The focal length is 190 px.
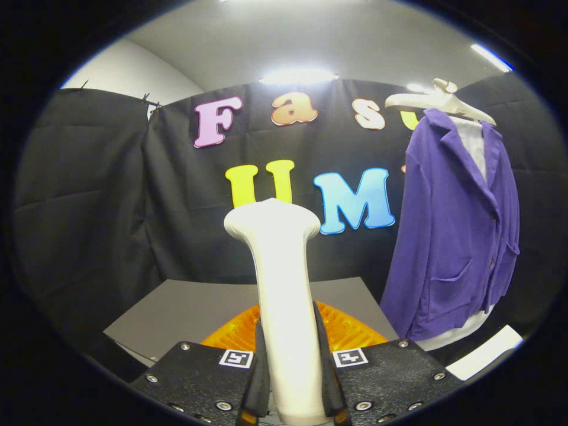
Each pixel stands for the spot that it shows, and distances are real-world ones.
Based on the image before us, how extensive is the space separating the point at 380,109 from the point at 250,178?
2.676 ft

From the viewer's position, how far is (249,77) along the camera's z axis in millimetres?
1885

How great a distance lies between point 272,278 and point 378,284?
36.74 inches

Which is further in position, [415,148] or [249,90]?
[249,90]

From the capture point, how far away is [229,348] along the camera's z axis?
0.229ft

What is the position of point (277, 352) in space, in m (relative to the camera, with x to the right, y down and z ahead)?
(-0.004, 0.084, 0.077)

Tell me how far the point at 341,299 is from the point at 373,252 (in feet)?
1.934

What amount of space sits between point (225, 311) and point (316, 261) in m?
0.591

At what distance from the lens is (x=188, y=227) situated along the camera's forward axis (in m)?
0.814

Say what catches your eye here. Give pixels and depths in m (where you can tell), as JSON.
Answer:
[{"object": "white flat strip", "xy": [484, 351]}, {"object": "white garment steamer", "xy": [283, 278], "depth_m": 0.113}, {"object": "white hanger", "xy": [441, 102]}, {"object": "purple jacket", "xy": [455, 231], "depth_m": 0.257}]

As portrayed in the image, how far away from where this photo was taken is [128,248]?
631 mm

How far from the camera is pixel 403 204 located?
332 mm

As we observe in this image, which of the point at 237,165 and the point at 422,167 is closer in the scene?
the point at 422,167

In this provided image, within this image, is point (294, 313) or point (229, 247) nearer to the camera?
point (294, 313)

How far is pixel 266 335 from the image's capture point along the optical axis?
0.292 feet

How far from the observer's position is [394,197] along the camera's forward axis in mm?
806

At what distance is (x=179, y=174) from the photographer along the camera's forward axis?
2.670ft

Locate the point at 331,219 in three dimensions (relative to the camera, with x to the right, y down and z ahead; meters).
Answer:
(0.208, 0.034, 0.840)
